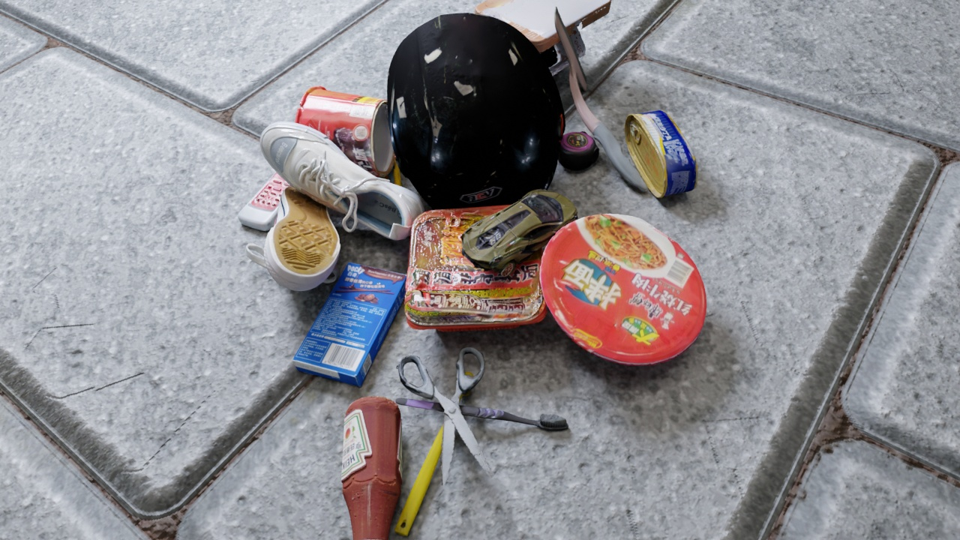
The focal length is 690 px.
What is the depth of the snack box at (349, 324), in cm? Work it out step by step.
Endpoints: (378, 268), (325, 377)
True span ≈ 14.9 cm
Span in pixels = √((378 - 325)² + (377 - 268)²) = 121 px
Distance from the camera = focal length · true span / span in pixels = 690 · 14.9 / 121 = 85.0 cm
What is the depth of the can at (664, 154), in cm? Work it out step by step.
Endpoints: (641, 113), (680, 193)
True span ≈ 12.4 cm
Span in pixels = √((680 - 641)² + (193 - 113)²) = 89 px
Distance from the camera = focal length · true span / span in pixels = 690 · 12.4 / 89 = 96.1 cm
